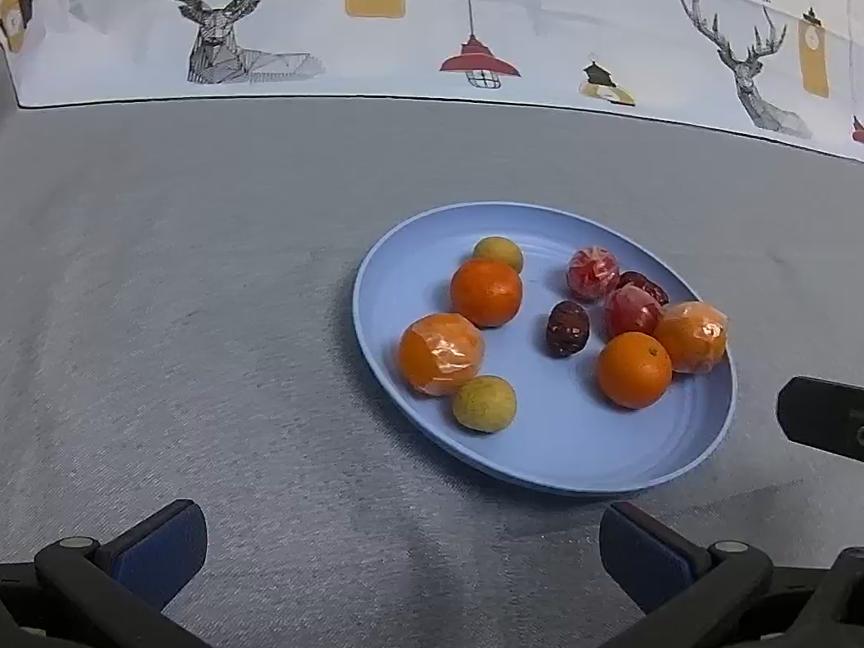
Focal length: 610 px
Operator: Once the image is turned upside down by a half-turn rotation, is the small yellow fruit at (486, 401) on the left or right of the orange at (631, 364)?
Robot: Right
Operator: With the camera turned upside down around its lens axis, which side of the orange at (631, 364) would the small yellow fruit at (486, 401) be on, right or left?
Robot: Right
